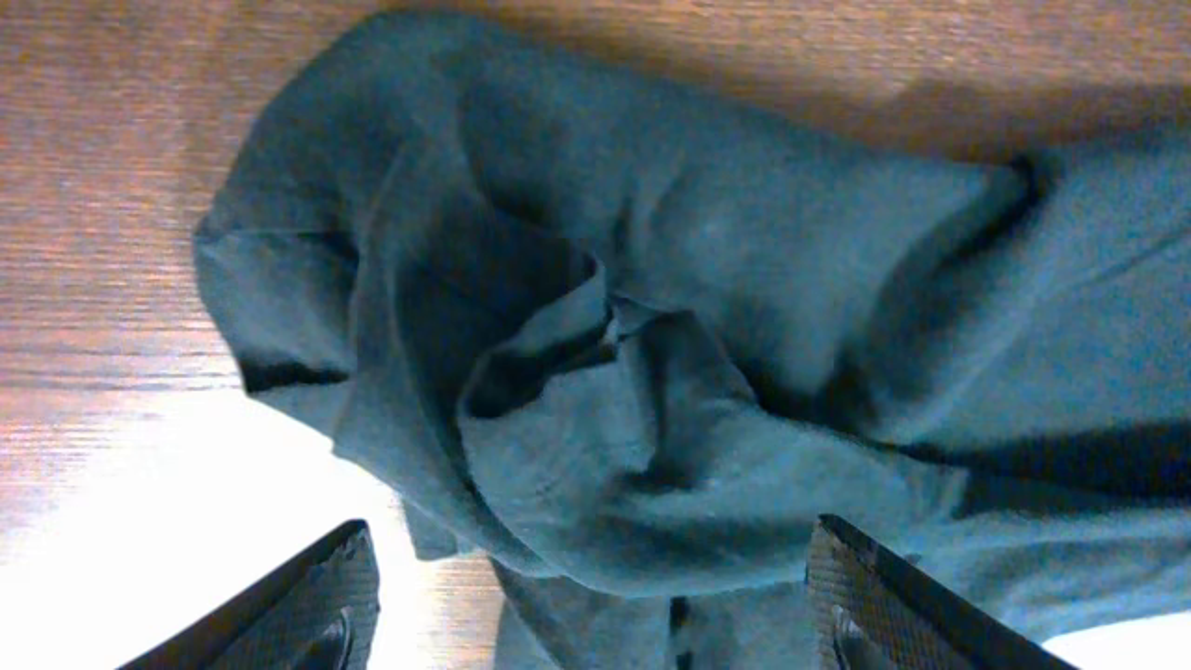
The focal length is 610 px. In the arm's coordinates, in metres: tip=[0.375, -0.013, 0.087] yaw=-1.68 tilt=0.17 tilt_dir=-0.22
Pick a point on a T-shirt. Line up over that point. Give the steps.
T-shirt: pixel (667, 324)
Going straight down, the gripper lands at: (590, 388)
Error right in the image ≈ 0.024 m
Error up in the image ≈ 0.011 m
Image right, in the arm's axes = (cos(yaw), sin(yaw)) = (cos(-1.68), sin(-1.68)) = (-0.109, -0.994)
Image up, in the arm's axes = (-sin(yaw), cos(yaw)) = (0.994, -0.109)
Move = error right × image right + error up × image up = 0.024 × (-0.109, -0.994) + 0.011 × (0.994, -0.109) = (0.008, -0.025) m
New position = tip + move = (0.375, -0.013) + (0.008, -0.025) = (0.383, -0.038) m
Distance to move = √(0.008² + (-0.025)²) = 0.026 m
Lined up before moving (within 0.02 m)? 0.026 ≥ 0.02, so no
